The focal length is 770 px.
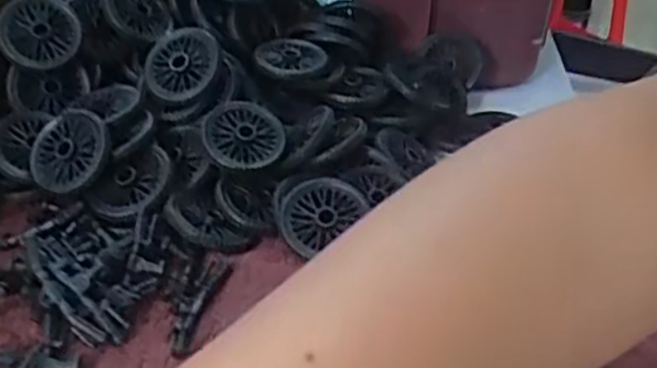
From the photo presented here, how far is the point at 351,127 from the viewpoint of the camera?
13.83 inches

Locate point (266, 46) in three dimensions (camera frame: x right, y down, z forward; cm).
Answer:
(-3.2, -7.1, 39.7)

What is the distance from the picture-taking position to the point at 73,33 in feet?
1.194

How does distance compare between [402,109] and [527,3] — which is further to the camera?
[527,3]

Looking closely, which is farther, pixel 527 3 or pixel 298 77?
pixel 527 3

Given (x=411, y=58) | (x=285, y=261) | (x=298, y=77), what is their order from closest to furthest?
(x=285, y=261)
(x=298, y=77)
(x=411, y=58)

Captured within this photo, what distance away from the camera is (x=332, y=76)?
388mm

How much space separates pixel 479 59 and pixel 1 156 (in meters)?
0.264

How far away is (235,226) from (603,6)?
1.958 m

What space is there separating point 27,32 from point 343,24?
15.7 cm

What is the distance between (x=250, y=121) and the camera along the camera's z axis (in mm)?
346

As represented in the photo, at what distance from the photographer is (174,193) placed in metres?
0.325

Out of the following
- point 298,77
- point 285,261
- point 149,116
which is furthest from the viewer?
point 298,77

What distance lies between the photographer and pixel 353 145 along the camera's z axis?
0.339m

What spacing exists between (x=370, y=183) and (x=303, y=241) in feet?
0.139

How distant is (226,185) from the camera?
33.0 cm

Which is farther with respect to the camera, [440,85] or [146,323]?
[440,85]

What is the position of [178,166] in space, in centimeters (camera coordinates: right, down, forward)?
(-6.6, -0.7, 33.8)

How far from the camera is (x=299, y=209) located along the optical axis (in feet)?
1.046

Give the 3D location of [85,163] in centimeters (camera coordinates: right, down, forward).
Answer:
(-10.2, -0.9, 32.2)

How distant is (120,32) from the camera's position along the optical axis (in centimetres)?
37.7

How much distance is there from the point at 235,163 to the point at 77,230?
72 millimetres

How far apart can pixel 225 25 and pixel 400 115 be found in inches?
4.12
